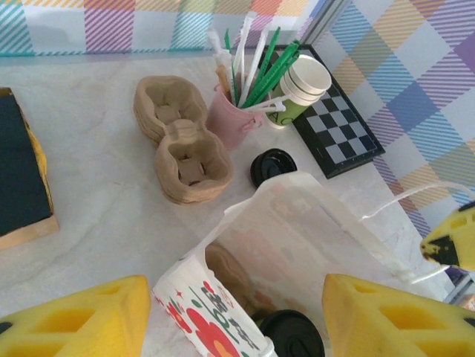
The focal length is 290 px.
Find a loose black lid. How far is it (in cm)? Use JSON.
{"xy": [273, 165], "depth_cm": 56.1}
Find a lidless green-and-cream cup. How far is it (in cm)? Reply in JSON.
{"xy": [300, 88], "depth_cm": 54.0}
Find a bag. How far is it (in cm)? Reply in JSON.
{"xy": [297, 223], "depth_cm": 29.2}
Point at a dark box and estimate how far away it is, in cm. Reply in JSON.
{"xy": [22, 171], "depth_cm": 37.8}
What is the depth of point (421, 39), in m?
0.640
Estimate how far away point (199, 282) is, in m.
0.208
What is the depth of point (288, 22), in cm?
77.1
